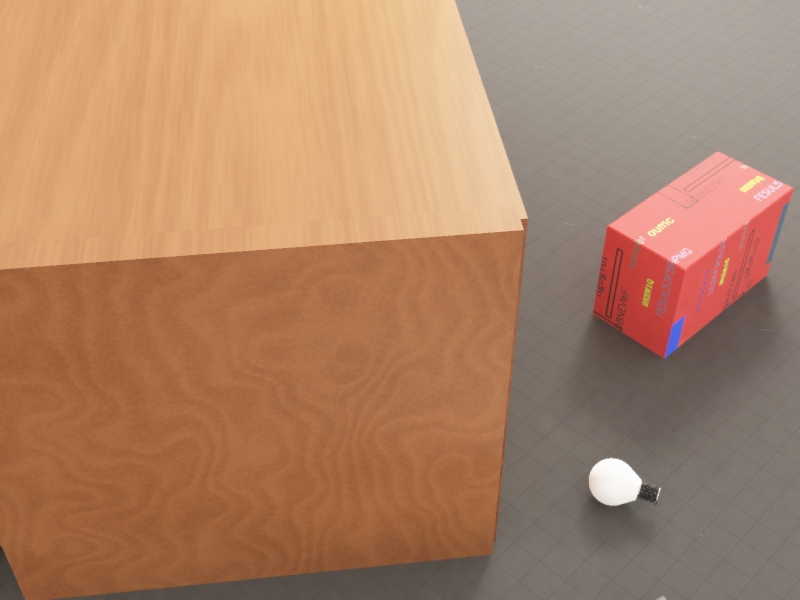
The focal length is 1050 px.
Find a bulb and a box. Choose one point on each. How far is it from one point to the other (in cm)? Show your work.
Bulb: pixel (619, 484), depth: about 61.2 cm
Box: pixel (689, 252), depth: about 67.9 cm
Difference in the image plane: about 15.0 cm
Depth difference = 67.9 - 61.2 = 6.7 cm
Distance = sqrt(difference in the image plane^2 + depth difference^2) = sqrt(15.0^2 + 6.7^2) = 16.4 cm
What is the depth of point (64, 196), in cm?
46.4
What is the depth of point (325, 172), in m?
0.477
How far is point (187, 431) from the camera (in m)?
0.505
